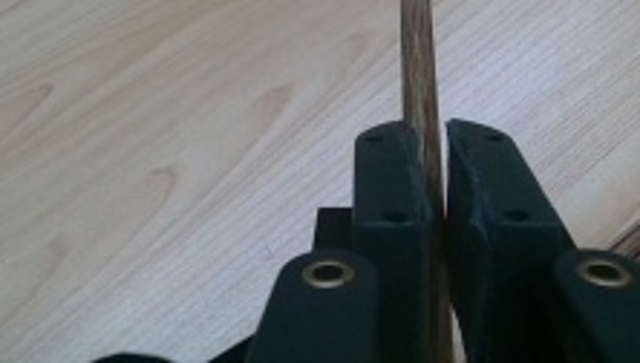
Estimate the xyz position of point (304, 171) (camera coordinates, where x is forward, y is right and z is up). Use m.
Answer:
(0.212, -0.005, 0.004)

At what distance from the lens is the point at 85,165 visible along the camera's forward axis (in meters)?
0.225

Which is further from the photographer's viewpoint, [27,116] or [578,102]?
[27,116]

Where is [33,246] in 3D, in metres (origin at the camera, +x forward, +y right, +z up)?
(0.214, -0.093, -0.021)

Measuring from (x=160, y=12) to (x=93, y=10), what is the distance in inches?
1.13

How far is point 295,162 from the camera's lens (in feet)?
0.701

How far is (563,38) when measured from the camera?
22.0 centimetres

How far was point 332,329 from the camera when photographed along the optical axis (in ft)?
0.209

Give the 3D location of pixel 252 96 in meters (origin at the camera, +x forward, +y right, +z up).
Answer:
(0.228, -0.024, 0.031)

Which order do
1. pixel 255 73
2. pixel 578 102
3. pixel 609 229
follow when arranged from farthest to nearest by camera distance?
pixel 255 73, pixel 578 102, pixel 609 229

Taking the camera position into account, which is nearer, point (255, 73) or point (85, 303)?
point (85, 303)

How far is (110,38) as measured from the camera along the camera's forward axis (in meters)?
0.248

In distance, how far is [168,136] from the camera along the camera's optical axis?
225 millimetres

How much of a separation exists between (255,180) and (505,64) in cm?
9.8

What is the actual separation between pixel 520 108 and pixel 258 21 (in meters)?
0.105

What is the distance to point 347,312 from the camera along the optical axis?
6.6 cm

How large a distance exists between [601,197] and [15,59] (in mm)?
222

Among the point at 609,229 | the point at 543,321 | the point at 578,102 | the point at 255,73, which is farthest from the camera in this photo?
the point at 255,73

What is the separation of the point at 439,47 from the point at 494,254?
0.532ft

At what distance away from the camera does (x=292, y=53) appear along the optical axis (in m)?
0.234

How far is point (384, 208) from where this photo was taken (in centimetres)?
8.1

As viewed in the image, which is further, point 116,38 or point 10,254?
point 116,38
